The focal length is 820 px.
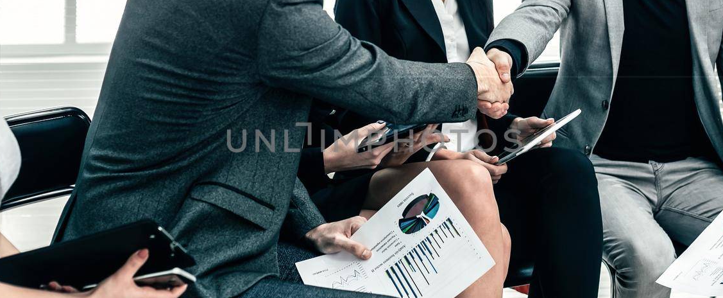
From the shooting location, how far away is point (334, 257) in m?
1.58

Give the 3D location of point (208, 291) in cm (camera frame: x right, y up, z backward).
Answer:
(-24, -22, -128)

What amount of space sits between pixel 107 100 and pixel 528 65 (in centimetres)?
109

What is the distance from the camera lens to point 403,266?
1.53 meters

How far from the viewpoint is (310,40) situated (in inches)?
50.6

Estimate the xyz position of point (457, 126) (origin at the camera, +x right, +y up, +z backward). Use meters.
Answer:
(0.25, 0.06, -2.14)

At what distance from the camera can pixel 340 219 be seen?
1.81 meters

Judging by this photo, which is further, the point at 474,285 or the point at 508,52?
the point at 508,52

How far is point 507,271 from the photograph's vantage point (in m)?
1.81

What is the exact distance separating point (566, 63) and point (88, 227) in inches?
52.1

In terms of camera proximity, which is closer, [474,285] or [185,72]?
[185,72]

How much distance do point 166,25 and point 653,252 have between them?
121 cm

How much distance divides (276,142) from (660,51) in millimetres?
1242

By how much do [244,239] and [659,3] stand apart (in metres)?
1.38

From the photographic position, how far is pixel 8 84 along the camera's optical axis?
2672 mm

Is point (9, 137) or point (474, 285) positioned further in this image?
point (474, 285)

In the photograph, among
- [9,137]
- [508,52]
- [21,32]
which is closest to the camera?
[9,137]

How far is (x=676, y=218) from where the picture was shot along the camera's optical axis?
6.69 ft

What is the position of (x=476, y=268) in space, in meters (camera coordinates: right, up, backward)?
(0.21, -0.22, -1.50)

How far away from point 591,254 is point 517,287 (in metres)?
0.59

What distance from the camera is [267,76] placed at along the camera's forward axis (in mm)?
1279

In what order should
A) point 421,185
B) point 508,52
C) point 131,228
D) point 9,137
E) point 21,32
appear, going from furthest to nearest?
point 21,32
point 508,52
point 421,185
point 9,137
point 131,228

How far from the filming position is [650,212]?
2.01 m
